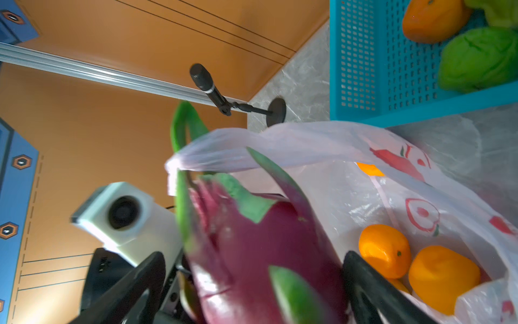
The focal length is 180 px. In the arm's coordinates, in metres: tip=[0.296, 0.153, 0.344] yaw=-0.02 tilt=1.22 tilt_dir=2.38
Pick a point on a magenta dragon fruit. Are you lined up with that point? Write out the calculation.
Magenta dragon fruit: at (265, 263)
Going straight down, the gripper lands at: (473, 223)
Error right in the picture ≈ 0.016 m (measured in the arm's xy plane; from this camera angle, the point appears left of the landing spot)
Error up in the picture ≈ 0.003 m
Picture right, in the arm's axes = (cos(yaw), sin(yaw)) = (cos(-0.02), sin(-0.02)) = (1.000, -0.020)
Picture up, in the arm's axes = (-sin(yaw), cos(yaw)) = (0.020, 1.000)
Move = error right * picture right + error up * picture up = 0.016 * (1.000, -0.020) + 0.003 * (0.020, 1.000) = (0.016, 0.003) m
Goal = tip + move = (0.296, 0.153) + (0.016, 0.003) = (0.312, 0.156) m
Length of the move = sqrt(0.016^2 + 0.003^2) = 0.016 m
Lined up (within 0.02 m)? 0.016 < 0.02, so yes
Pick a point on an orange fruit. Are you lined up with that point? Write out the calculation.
Orange fruit: at (443, 273)
Going straight down, the gripper lands at: (473, 223)
Error right in the picture ≈ -0.022 m
Error up in the picture ≈ -0.054 m
Picture right, in the arm's axes = (cos(yaw), sin(yaw)) = (cos(-0.02), sin(-0.02)) = (1.000, -0.020)
Picture up, in the arm's axes = (-sin(yaw), cos(yaw)) = (0.020, 1.000)
Move = error right * picture right + error up * picture up = -0.022 * (1.000, -0.020) + (-0.054) * (0.020, 1.000) = (-0.023, -0.054) m
Goal = tip + move = (0.296, 0.153) + (-0.023, -0.054) = (0.273, 0.099) m
Length of the move = sqrt((-0.023)^2 + (-0.054)^2) = 0.059 m
Lined up (within 0.02 m)? 0.059 >= 0.02, so no
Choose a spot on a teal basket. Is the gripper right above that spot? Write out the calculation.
Teal basket: at (385, 91)
Going straight down, the gripper lands at: (473, 223)
Error right in the picture ≈ -0.071 m
Error up in the picture ≈ 0.220 m
Picture right, in the arm's axes = (cos(yaw), sin(yaw)) = (cos(-0.02), sin(-0.02)) = (1.000, -0.020)
Picture up, in the arm's axes = (-sin(yaw), cos(yaw)) = (0.020, 1.000)
Move = error right * picture right + error up * picture up = -0.071 * (1.000, -0.020) + 0.220 * (0.020, 1.000) = (-0.067, 0.221) m
Goal = tip + move = (0.296, 0.153) + (-0.067, 0.221) = (0.229, 0.374) m
Length of the move = sqrt((-0.067)^2 + 0.221^2) = 0.231 m
Lined up (within 0.02 m)? 0.231 >= 0.02, so no
